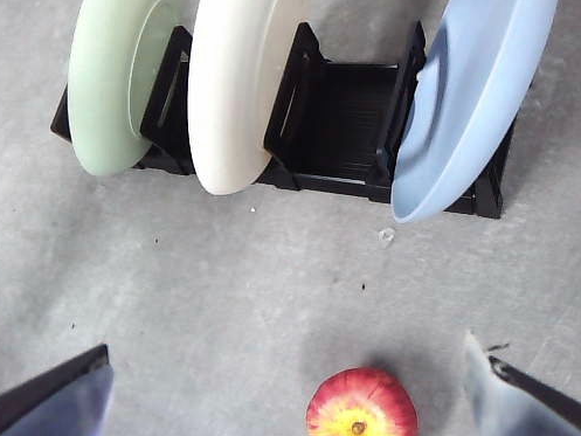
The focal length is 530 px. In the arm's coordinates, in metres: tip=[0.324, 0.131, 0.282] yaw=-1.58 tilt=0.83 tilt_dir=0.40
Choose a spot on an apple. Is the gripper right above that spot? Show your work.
Apple: at (361, 417)
Spot straight below the gripper: (442, 426)
Offset right in the picture: about -0.040 m
Offset up in the picture: about 0.002 m
Picture right, in the arm's axes = (cos(yaw), sin(yaw)) = (cos(-1.58), sin(-1.58)) = (-0.009, -1.000)
Picture up, in the arm's axes = (-sin(yaw), cos(yaw)) = (1.000, -0.009)
Move = offset right * picture right + offset up * picture up = -0.040 * (-0.009, -1.000) + 0.002 * (1.000, -0.009) = (0.002, 0.040) m
New position = tip + move = (0.324, 0.131) + (0.002, 0.040) = (0.326, 0.171) m
Length of the move = sqrt(0.002^2 + 0.040^2) = 0.040 m
Lined up (within 0.02 m)? 0.040 >= 0.02, so no
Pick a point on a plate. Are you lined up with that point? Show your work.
Plate: at (128, 19)
Spot straight below the gripper: (442, 426)
Offset right in the picture: about -0.166 m
Offset up in the picture: about 0.264 m
Picture right, in the arm's axes = (cos(yaw), sin(yaw)) = (cos(-1.58), sin(-1.58)) = (-0.009, -1.000)
Picture up, in the arm's axes = (-sin(yaw), cos(yaw)) = (1.000, -0.009)
Move = offset right * picture right + offset up * picture up = -0.166 * (-0.009, -1.000) + 0.264 * (1.000, -0.009) = (0.265, 0.164) m
New position = tip + move = (0.324, 0.131) + (0.265, 0.164) = (0.589, 0.295) m
Length of the move = sqrt(0.265^2 + 0.164^2) = 0.312 m
Lined up (within 0.02 m)? 0.312 >= 0.02, so no
